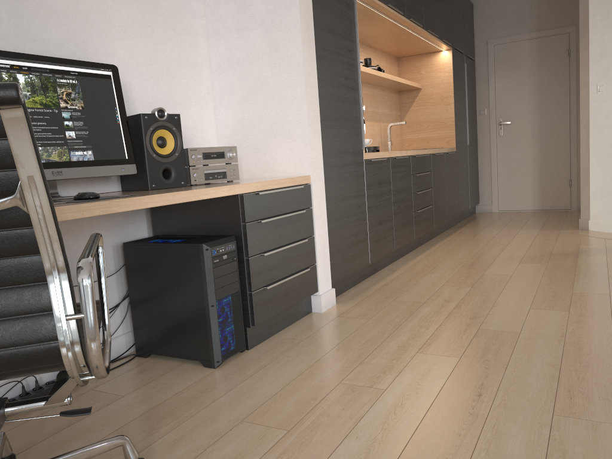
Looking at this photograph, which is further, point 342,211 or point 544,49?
point 544,49

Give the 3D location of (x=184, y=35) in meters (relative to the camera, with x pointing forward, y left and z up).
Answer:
(2.83, 0.65, 1.04)

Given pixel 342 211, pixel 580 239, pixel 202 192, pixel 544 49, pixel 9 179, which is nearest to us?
pixel 9 179

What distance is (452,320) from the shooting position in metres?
2.60

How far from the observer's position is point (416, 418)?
1.67 metres

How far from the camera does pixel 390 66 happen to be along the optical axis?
5.65 metres

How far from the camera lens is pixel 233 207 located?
2307 millimetres

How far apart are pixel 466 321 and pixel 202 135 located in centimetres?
171

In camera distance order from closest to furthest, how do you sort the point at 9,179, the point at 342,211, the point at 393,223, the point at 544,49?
the point at 9,179, the point at 342,211, the point at 393,223, the point at 544,49

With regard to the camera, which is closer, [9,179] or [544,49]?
[9,179]

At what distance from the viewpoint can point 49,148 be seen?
6.41 ft

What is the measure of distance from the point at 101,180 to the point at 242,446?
1.37 metres

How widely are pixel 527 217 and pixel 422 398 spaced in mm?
4841

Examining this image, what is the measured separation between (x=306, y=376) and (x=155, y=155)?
113cm

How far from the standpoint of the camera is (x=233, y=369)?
2181 millimetres

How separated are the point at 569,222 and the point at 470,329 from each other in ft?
11.8

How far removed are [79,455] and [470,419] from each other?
112 cm

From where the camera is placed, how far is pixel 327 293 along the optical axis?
9.66 feet

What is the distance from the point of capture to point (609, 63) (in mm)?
4755

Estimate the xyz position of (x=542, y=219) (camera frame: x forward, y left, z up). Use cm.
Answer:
(584, -261, 12)

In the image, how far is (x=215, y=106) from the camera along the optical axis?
304cm

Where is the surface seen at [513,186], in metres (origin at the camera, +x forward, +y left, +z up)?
(6.64, -2.60, 0.54)

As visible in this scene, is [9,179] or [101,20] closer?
[9,179]
